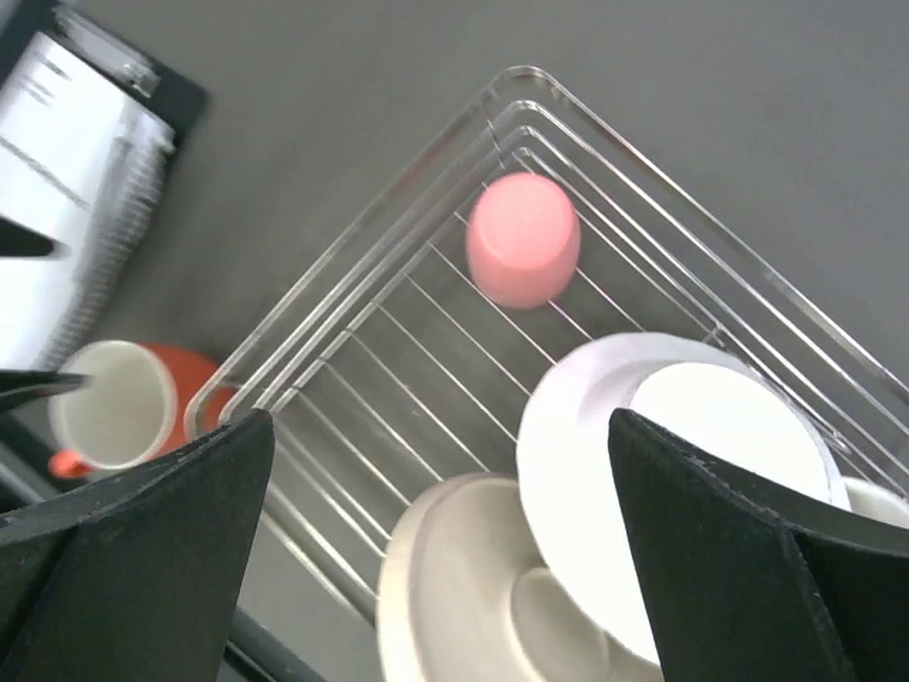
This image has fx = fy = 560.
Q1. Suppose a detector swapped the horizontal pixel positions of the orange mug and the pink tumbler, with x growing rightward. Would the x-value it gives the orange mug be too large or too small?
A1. too large

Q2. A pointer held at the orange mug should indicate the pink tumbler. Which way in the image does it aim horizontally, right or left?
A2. right

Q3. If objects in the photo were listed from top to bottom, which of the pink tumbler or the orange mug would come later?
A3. the orange mug

